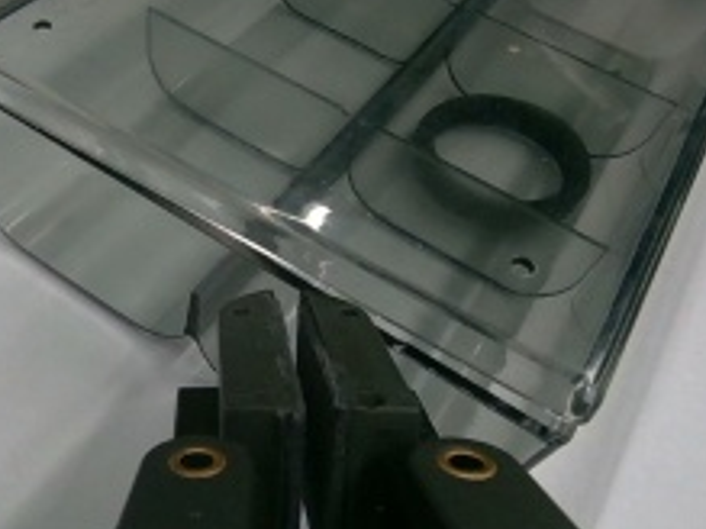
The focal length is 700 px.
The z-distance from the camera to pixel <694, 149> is 6 in.
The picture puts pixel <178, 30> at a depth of 7 in.
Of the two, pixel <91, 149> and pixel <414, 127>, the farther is pixel <414, 127>.
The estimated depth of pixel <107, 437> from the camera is 5 in.
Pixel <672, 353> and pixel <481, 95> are 3 in apart.
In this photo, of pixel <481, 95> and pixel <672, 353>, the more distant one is pixel <481, 95>.
